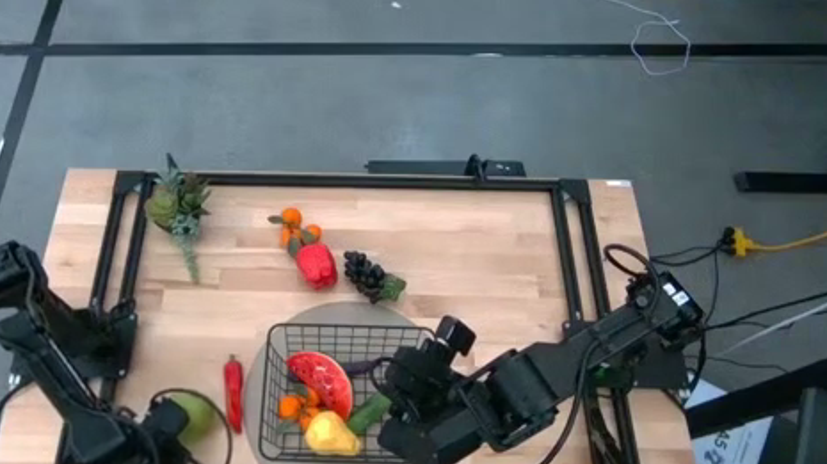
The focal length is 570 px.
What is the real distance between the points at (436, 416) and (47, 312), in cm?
55.6
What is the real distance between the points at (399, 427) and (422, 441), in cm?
10.4
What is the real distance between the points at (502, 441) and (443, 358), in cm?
16.3
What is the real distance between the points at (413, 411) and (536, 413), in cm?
19.5
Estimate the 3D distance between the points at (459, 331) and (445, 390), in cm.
8.8
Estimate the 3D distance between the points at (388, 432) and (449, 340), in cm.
13.5
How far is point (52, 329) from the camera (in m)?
0.835
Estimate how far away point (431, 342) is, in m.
0.728
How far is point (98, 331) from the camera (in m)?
0.907
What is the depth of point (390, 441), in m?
0.676
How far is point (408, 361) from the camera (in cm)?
65.4
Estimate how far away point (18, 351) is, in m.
0.654
